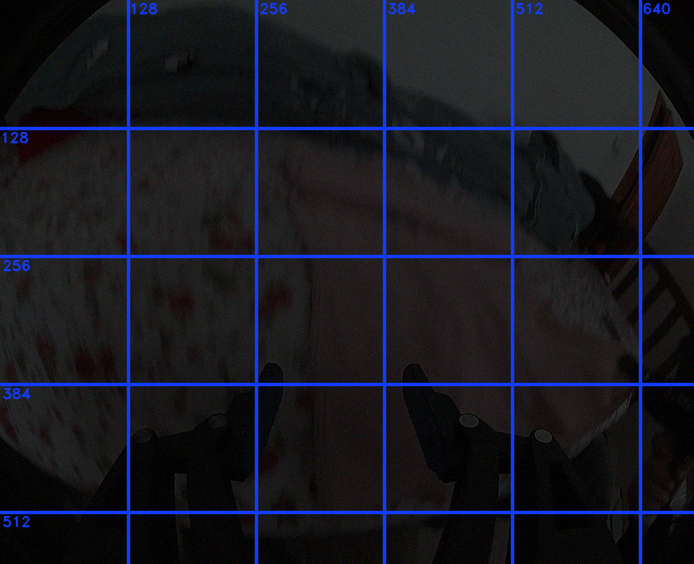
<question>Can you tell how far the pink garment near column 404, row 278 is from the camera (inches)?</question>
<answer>Approx. 9.3 inches</answer>
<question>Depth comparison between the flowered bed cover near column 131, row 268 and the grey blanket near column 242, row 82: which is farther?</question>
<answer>The grey blanket</answer>
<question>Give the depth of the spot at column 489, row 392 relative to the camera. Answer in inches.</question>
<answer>Approx. 7.5 inches</answer>
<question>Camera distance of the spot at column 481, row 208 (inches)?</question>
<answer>Approx. 22.5 inches</answer>
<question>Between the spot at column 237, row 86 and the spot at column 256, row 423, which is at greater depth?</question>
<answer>The spot at column 237, row 86</answer>
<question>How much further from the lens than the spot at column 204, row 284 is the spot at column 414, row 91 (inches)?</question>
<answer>Approx. 19.4 inches</answer>
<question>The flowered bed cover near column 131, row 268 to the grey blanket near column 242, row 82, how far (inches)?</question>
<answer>Approx. 17.4 inches</answer>
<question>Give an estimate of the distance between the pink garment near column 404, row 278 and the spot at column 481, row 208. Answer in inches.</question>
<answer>Approx. 19.3 inches</answer>
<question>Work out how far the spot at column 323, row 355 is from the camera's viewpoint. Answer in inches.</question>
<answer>Approx. 6.5 inches</answer>
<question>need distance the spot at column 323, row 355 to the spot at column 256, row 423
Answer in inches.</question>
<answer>Approx. 3.6 inches</answer>
